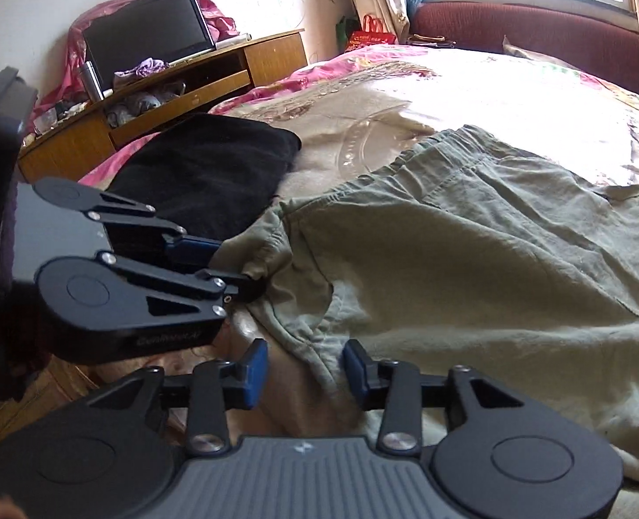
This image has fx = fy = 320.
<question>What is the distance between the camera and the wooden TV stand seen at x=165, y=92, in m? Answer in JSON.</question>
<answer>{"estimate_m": 1.078}</answer>
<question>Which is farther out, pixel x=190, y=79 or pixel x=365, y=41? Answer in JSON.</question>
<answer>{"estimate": "pixel x=365, y=41"}</answer>
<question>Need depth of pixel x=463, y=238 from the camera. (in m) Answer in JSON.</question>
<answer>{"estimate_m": 0.164}</answer>
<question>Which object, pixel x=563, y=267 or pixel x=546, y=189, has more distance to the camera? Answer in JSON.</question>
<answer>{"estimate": "pixel x=546, y=189"}</answer>
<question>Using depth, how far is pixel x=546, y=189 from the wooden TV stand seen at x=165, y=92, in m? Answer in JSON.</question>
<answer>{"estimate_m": 1.316}</answer>
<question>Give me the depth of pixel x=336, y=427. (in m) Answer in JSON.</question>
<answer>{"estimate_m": 0.125}</answer>
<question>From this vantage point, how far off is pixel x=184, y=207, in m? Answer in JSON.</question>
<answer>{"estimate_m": 0.278}</answer>
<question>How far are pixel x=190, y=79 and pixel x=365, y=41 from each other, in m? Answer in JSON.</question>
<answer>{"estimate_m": 1.353}</answer>
